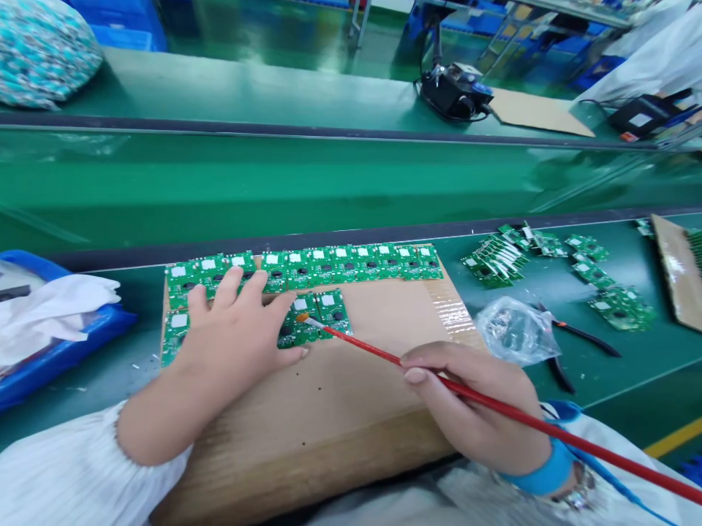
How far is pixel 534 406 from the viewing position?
13.6cm

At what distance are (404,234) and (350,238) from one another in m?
0.095

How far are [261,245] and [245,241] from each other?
0.025 m

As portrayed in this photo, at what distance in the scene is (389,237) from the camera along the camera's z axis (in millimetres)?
383

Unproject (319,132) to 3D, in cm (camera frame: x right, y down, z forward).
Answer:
(-6.8, -36.3, 48.1)

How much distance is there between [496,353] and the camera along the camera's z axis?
0.304 m

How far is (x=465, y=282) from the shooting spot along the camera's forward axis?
1.288 feet

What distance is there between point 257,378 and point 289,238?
0.229 meters

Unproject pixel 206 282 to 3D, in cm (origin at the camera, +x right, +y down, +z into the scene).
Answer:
(-16.6, 2.9, 25.4)

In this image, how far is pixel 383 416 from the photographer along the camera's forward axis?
0.234 meters

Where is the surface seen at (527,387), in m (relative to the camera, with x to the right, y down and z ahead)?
(0.102, 0.096, 0.140)

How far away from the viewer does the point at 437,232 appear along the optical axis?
0.414 meters

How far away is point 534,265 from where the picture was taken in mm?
445

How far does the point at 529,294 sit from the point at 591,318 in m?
0.129

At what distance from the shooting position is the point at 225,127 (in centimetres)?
42.4

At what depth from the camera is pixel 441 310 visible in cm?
31.7
